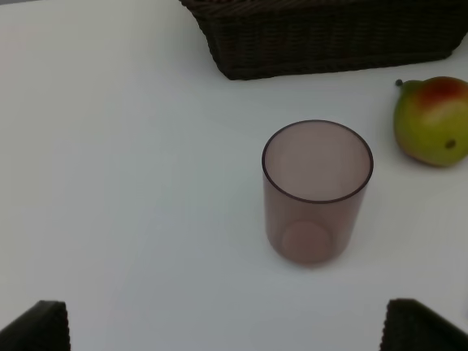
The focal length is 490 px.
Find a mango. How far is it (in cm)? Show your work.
Pixel: (433, 120)
Edge pixels: (430, 78), (430, 165)
Size in pixels = 165 − 78 = 87 px
True size ≈ 6.5 cm
Depth = focal length × true size ÷ size in pixels = 490 × 6.5 ÷ 87 = 36.6 cm
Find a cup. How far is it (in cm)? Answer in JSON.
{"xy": [318, 194], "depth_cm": 34.0}
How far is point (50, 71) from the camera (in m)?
0.502
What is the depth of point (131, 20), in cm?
54.4
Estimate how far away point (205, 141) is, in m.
0.434
